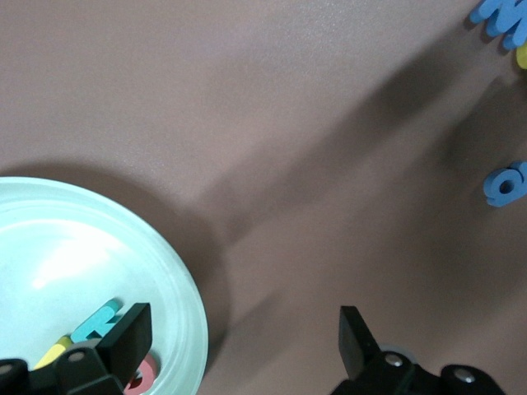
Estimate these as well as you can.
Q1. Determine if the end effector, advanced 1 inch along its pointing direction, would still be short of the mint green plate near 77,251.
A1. yes

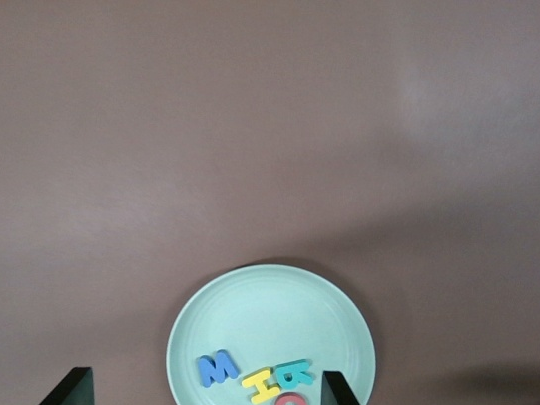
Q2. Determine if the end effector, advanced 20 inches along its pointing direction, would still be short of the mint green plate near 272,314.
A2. no

